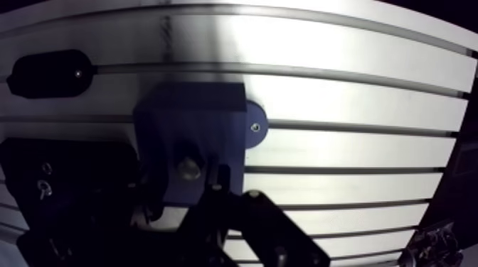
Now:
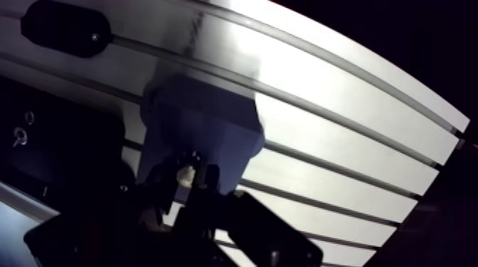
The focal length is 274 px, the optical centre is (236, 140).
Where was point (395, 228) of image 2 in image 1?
[441, 174]
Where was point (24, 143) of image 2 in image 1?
[50, 193]
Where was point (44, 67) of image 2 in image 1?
[45, 117]
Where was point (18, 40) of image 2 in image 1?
[14, 100]
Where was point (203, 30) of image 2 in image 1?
[174, 32]
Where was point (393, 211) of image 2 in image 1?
[433, 156]
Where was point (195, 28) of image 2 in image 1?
[167, 33]
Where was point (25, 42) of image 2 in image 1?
[21, 100]
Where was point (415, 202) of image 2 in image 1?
[454, 141]
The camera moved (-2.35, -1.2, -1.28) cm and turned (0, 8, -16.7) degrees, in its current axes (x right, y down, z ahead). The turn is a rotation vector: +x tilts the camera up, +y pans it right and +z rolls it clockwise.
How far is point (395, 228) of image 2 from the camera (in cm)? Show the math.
Match in image 1: (441, 174)
Lens distortion: too large to triangulate
Estimated depth ≈ 32.0 cm
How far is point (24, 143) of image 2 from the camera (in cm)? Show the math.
Match in image 1: (50, 193)
Lens distortion: too large to triangulate
Estimated depth ≈ 25.8 cm
